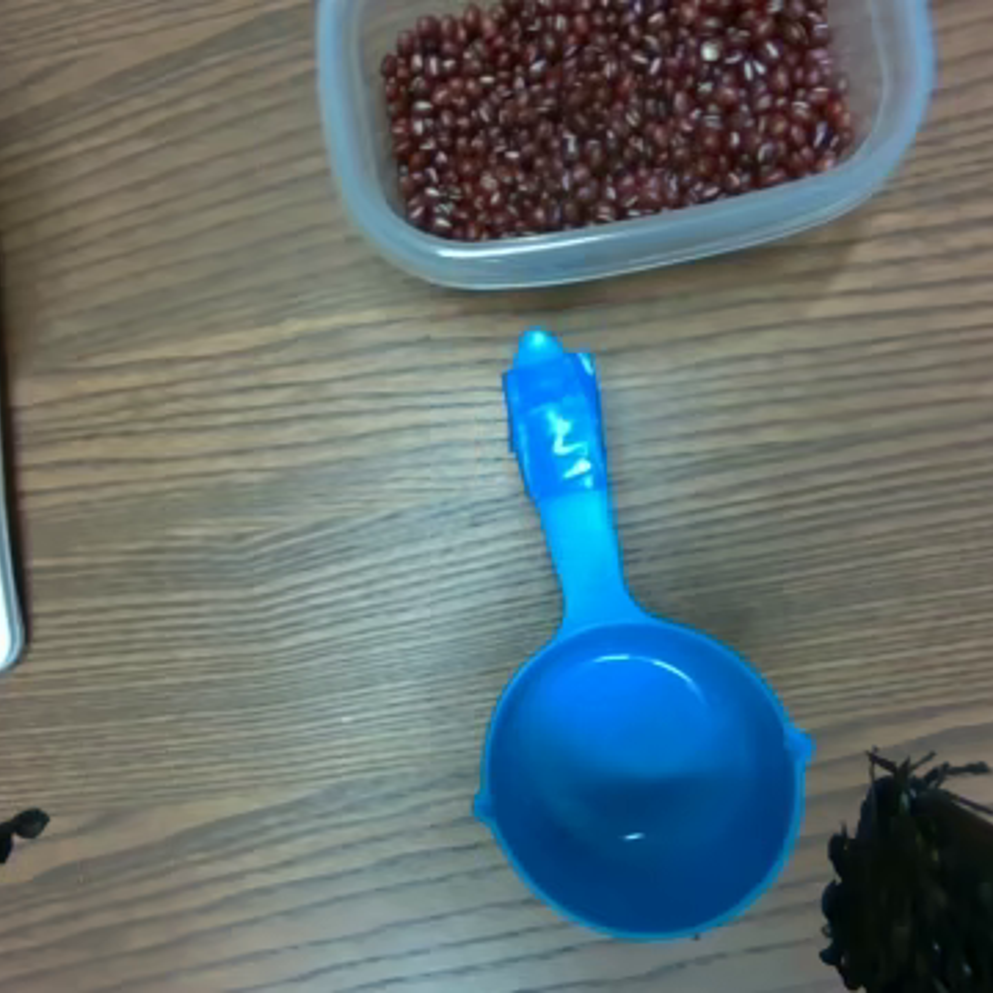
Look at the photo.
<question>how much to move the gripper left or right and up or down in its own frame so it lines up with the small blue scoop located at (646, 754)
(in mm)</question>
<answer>Right: 69 millimetres, then down: 119 millimetres.</answer>
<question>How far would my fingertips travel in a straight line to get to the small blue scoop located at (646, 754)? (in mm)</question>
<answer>203 millimetres.</answer>
